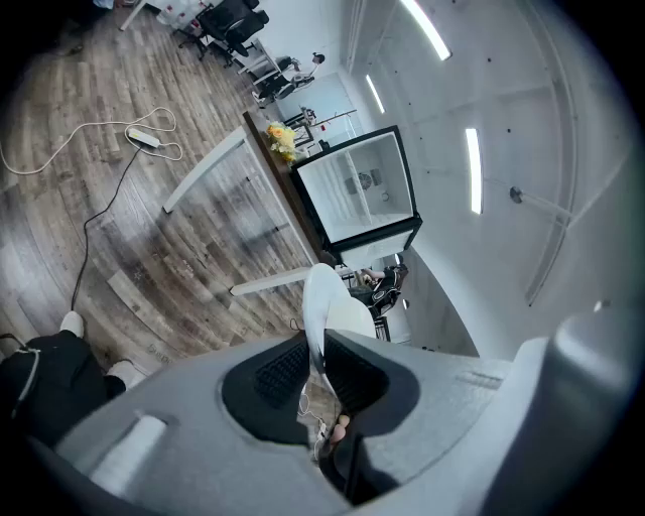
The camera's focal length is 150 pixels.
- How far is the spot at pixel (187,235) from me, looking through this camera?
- approx. 0.789 meters
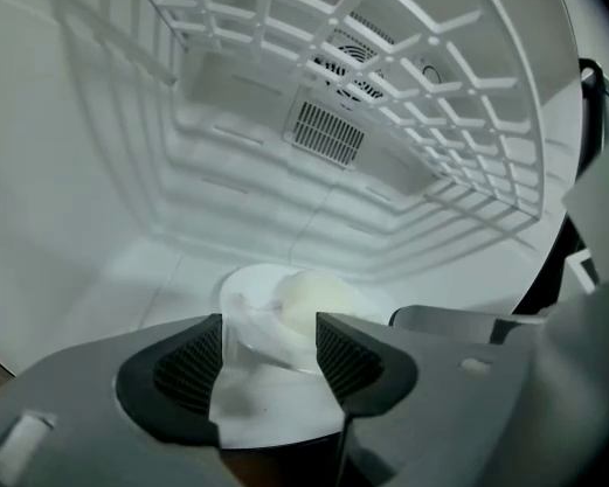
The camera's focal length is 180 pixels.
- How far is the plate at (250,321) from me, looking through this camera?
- approx. 0.129 meters
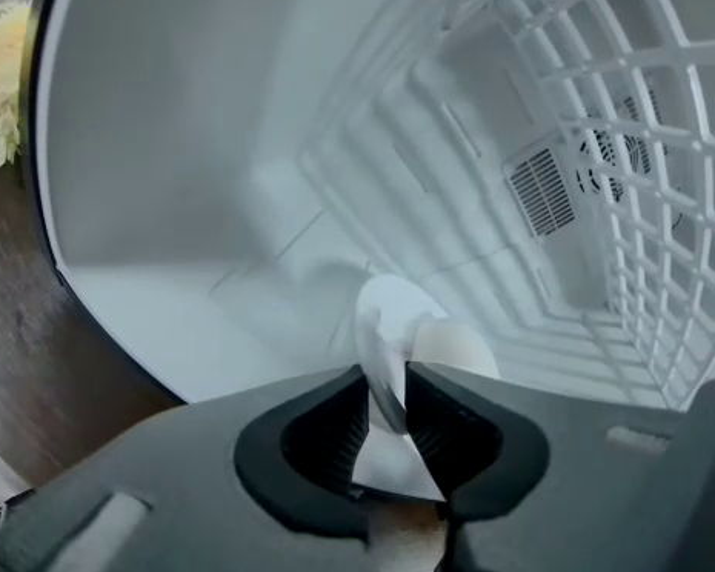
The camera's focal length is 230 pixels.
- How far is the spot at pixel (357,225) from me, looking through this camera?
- approx. 0.235 meters
